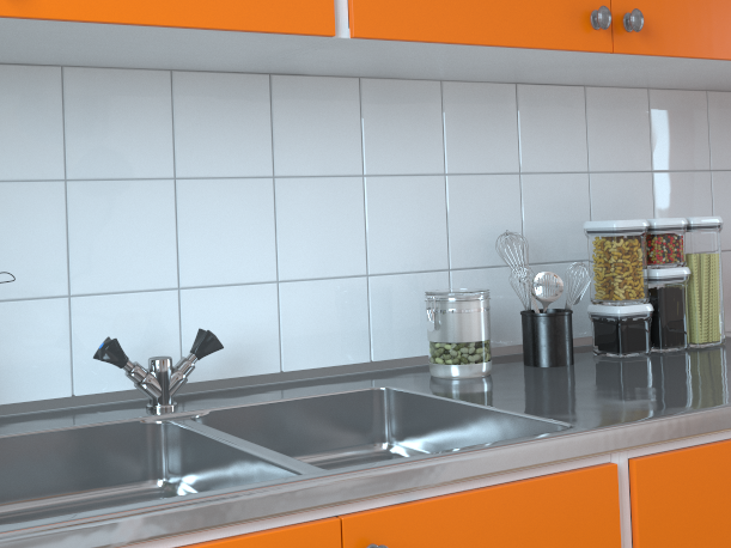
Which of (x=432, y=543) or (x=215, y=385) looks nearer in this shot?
(x=432, y=543)

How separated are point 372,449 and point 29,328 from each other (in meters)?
0.59

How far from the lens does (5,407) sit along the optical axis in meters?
1.64

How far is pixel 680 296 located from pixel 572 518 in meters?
0.87

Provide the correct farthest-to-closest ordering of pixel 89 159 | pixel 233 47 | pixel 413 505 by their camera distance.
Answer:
pixel 89 159 > pixel 233 47 > pixel 413 505

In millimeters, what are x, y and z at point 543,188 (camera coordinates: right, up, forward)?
(369, 178, 2200)

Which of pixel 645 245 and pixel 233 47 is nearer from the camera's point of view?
pixel 233 47

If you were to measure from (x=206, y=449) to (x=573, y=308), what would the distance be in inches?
40.4

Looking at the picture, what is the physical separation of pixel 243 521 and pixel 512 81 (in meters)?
1.28

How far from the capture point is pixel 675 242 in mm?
2102

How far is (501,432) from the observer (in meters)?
1.54

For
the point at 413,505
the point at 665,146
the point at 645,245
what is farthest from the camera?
the point at 665,146

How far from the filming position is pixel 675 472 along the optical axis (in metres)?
1.45

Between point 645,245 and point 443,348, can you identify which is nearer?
point 443,348

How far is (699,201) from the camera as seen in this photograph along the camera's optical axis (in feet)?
8.00

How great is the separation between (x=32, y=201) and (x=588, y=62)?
1002mm

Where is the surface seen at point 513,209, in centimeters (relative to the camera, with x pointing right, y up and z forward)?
(30, 13, 216)

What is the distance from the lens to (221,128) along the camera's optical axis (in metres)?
1.82

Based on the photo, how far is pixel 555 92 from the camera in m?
2.21

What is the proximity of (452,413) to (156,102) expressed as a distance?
71cm

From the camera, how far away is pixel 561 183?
2.23 meters

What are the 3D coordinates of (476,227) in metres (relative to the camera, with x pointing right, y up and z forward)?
(0.22, 0.09, 2.11)

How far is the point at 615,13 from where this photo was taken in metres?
1.81
